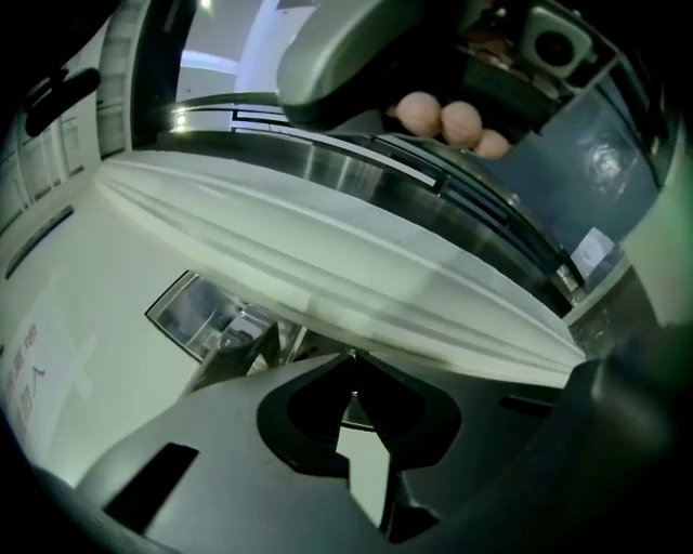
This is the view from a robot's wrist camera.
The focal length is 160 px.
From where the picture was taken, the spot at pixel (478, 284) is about 20.3 cm away.
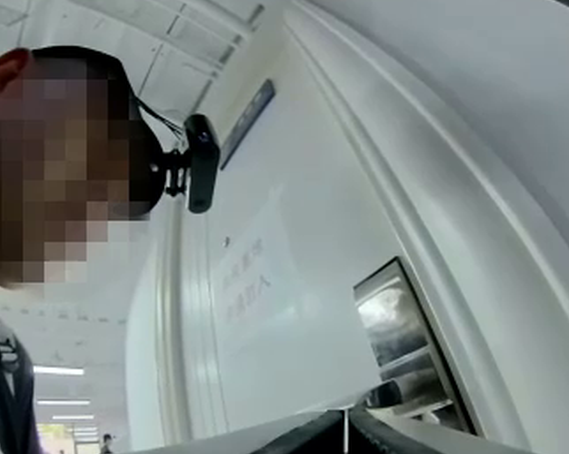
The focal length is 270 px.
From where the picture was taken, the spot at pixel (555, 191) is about 13.6 cm away.
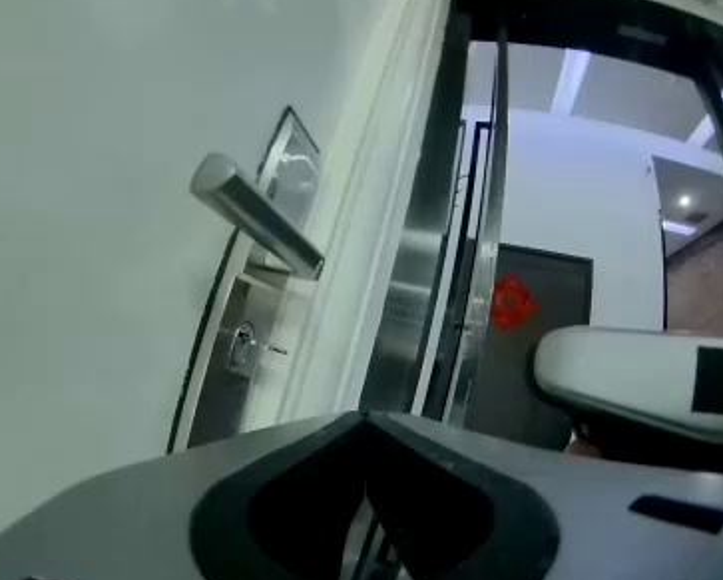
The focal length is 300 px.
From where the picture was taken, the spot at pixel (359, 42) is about 32.2 cm away.
